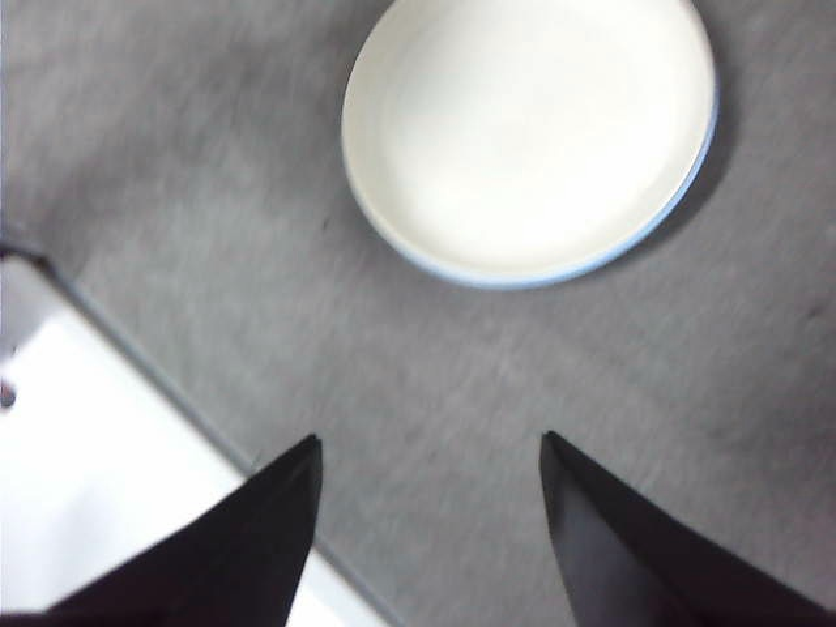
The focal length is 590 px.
does the white plate seen at x=529, y=131 fall within 10 cm of gripper tips
Options: Yes | No
No
